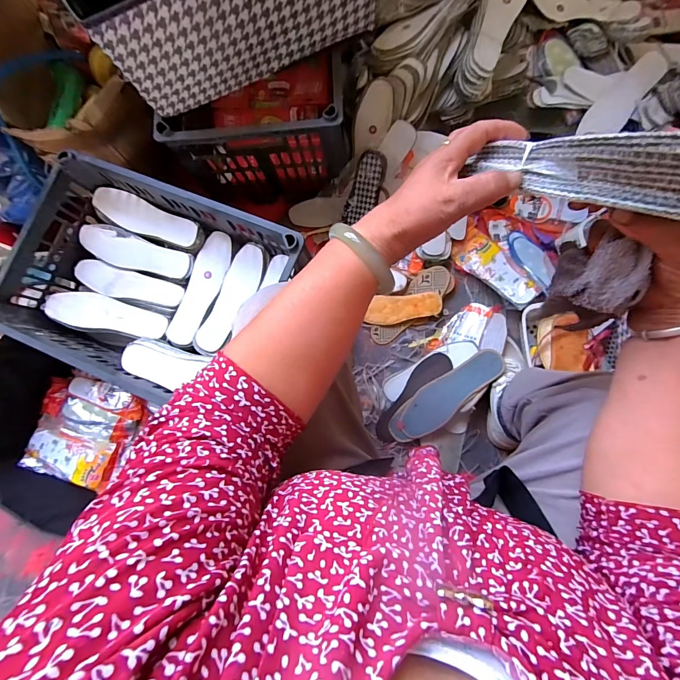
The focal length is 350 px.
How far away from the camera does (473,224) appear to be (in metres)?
0.830

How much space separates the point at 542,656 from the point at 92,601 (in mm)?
206

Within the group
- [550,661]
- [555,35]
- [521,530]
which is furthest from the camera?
[555,35]

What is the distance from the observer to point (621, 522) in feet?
0.913

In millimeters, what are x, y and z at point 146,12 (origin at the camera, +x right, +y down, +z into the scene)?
(-257, -435, 469)

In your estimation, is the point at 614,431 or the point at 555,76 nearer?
the point at 614,431

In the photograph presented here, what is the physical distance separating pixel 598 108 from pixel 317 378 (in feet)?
2.738

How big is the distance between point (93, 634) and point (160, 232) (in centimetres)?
71.9

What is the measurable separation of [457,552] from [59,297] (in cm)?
82.7

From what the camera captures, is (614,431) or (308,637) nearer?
(308,637)

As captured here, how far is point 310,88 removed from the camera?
0.818m

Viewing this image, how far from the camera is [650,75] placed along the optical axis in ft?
2.275

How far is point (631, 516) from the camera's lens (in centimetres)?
27.2

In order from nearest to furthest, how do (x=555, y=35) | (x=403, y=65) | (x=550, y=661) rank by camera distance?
1. (x=550, y=661)
2. (x=403, y=65)
3. (x=555, y=35)

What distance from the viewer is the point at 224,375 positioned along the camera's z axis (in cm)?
28.0

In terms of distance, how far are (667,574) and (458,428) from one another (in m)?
0.532

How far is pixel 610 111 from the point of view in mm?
702

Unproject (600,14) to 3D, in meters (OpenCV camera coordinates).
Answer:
(0.528, -0.661, 0.715)

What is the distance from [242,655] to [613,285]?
322 mm

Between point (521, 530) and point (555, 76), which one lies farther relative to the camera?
point (555, 76)

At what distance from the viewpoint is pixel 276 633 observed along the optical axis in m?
0.168

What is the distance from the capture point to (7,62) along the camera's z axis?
694 mm

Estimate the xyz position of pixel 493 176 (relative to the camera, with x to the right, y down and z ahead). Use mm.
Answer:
(106, -113, 244)
